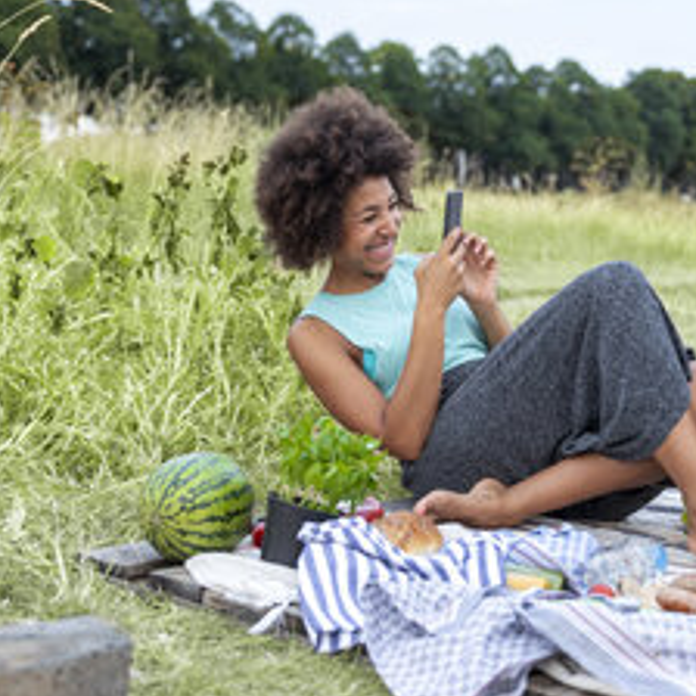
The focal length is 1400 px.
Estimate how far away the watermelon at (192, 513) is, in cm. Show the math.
Opposite edges: (141, 507), (254, 506)
Physical size: about 23.6 cm
Apparent size = sqrt((254 - 141)^2 + (507 - 506)^2) = 113 px
Distance from the camera = focal length * physical size / apparent size = 1400 * 23.6 / 113 = 292.4 cm
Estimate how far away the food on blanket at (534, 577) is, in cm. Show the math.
Opposite edges: (505, 576), (565, 581)
Physical size: about 11.6 cm
Apparent size = sqrt((565 - 505)^2 + (581 - 576)^2) = 60 px
Distance from the camera = focal length * physical size / apparent size = 1400 * 11.6 / 60 = 270.7 cm
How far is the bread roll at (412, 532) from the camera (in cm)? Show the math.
Opposite edges: (376, 518), (442, 544)
Physical size: about 14.5 cm
Apparent size = sqrt((442 - 376)^2 + (544 - 518)^2) = 71 px
Distance from the camera = focal length * physical size / apparent size = 1400 * 14.5 / 71 = 285.9 cm
